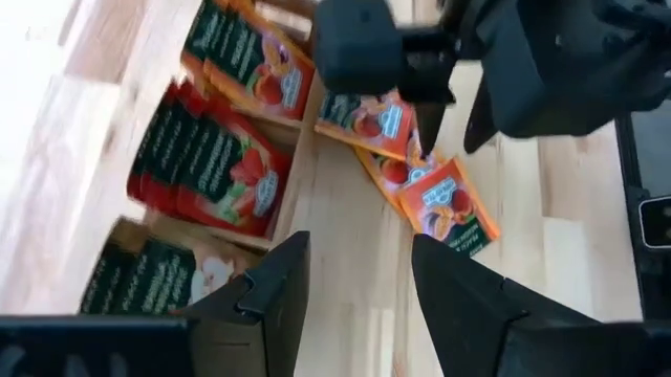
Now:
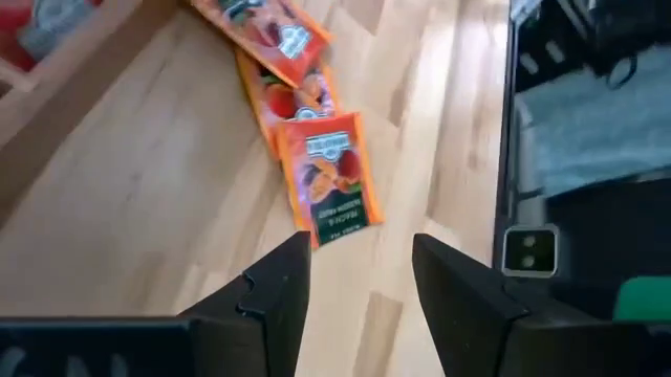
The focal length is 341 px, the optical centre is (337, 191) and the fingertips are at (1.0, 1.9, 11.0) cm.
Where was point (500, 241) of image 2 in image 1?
[636, 217]
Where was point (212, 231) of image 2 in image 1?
[376, 282]
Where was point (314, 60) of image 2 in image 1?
[409, 127]
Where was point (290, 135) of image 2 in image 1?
[409, 196]
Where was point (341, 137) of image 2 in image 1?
[448, 182]
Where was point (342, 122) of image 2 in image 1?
[445, 169]
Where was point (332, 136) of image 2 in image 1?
[441, 184]
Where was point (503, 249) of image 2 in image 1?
[641, 225]
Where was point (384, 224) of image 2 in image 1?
[503, 236]
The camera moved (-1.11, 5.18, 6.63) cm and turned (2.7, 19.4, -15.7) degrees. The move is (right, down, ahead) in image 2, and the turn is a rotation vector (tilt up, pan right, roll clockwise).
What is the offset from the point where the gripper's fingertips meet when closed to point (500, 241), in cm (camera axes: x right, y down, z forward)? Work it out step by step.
Same point in image 1: (636, 217)
Lens distortion: small
Without the rotation = (636, 217) rotated by (-2.7, -19.4, 15.7) degrees = (461, 279)
Disparity in x = 461 - 500 = -39 px
Pixels from centre = 461 - 337 = 124 px
Depth = (focal length × move right - pixels from centre × move ahead) / disparity = (341 × (-1.11) - 124 × 6.63) / (-39) = (-378.51 - 822.12) / (-39) = -1200.63 / (-39) = 30.8 cm
Right of the camera = (x - centre x) × depth / focal length = (500 - 337) × 30.8 / 341 = 14.7 cm
Down from the camera = (y - centre y) × depth / focal length = (241 - 191) × 30.8 / 341 = 4.5 cm
Offset = (right, down, depth) - fingertips = (14.7, 4.5, 30.8) - (1.0, 1.9, 11.0) = (13.7, 2.6, 19.8) cm
Between the fingers? no
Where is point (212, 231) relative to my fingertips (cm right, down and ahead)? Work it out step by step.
Same point in image 1: (376, 282)
Lens distortion: small
Without the rotation = (376, 282) rotated by (-2.7, -19.4, 15.7) degrees = (230, 294)
Disparity in y = 294 - 231 = 63 px
Pixels from centre = 294 - 191 = 103 px
Depth = (focal length × move down - pixels from centre × move ahead) / disparity = (341 × 5.18 - 103 × 6.63) / 63 = (1766.38 - 682.89) / 63 = 1083.49 / 63 = 17.2 cm
Right of the camera = (x - centre x) × depth / focal length = (212 - 337) × 17.2 / 341 = -6.3 cm
Down from the camera = (y - centre y) × depth / focal length = (231 - 191) × 17.2 / 341 = 2.0 cm
Offset = (right, down, depth) - fingertips = (-6.3, 2.0, 17.2) - (1.0, 1.9, 11.0) = (-7.3, 0.1, 6.2) cm
Between the fingers? no
